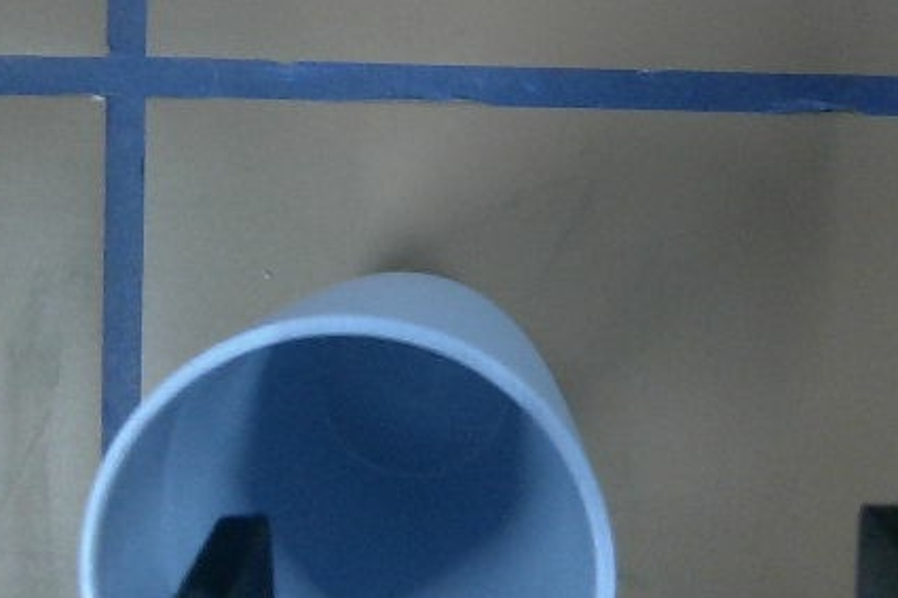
depth of the outer blue cup ... 22.7 cm
the outer blue cup horizontal offset from tool tip ... 4.4 cm to the left
